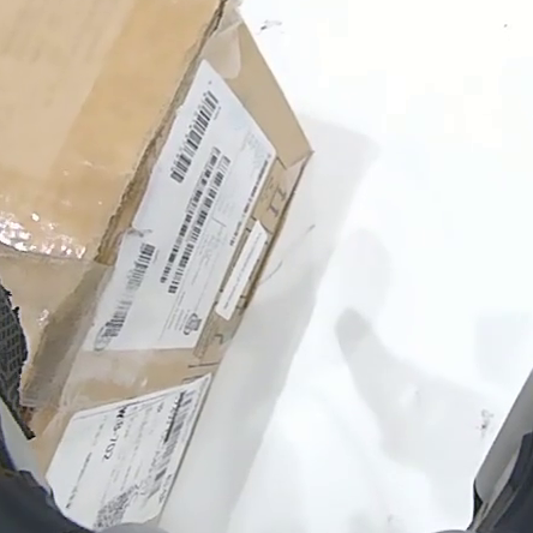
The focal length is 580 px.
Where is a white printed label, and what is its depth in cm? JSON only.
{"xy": [255, 247], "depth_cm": 30.2}
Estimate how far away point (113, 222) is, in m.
0.18
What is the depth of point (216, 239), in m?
0.25
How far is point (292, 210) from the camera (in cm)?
33.6
